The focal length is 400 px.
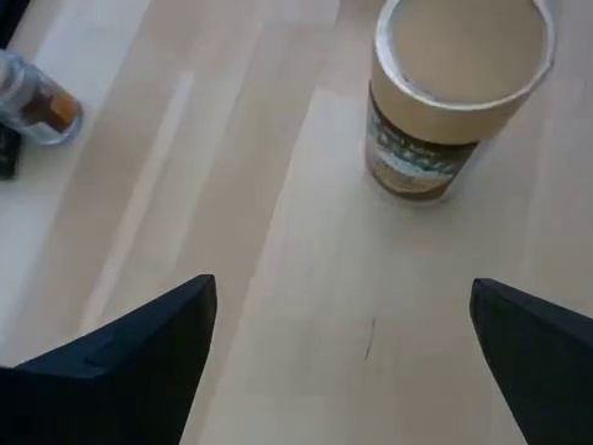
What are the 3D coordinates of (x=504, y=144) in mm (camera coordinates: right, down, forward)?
(122, -46, 234)

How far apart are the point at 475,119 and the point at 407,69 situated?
2.8cm

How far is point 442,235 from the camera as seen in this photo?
22.5 cm

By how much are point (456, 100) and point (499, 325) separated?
0.073m

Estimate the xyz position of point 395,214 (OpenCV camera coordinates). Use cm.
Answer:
(5.8, -0.5, 23.2)

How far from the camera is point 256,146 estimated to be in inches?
10.04

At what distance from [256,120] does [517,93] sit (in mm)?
167

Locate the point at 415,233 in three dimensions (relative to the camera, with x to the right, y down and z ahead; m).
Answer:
(0.068, 0.006, 0.227)

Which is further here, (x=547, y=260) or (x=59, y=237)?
(x=59, y=237)

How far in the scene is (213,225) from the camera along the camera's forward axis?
24.6 cm

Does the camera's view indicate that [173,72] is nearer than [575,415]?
No

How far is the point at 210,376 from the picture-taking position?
0.731 feet

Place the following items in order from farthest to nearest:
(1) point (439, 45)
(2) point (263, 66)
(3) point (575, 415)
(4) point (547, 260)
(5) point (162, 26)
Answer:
(5) point (162, 26), (2) point (263, 66), (4) point (547, 260), (1) point (439, 45), (3) point (575, 415)

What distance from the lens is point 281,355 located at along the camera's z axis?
0.220 meters

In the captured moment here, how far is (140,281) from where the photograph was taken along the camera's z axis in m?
0.243

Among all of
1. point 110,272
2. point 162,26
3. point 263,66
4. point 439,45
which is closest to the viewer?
point 439,45

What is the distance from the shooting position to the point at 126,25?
0.295 metres

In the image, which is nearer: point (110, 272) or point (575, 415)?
point (575, 415)

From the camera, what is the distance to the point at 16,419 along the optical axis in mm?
42

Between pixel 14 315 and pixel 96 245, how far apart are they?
67 mm

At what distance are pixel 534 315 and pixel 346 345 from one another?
0.147m

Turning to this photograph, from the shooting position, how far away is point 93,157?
270 millimetres

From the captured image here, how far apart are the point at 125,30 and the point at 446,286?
0.283m
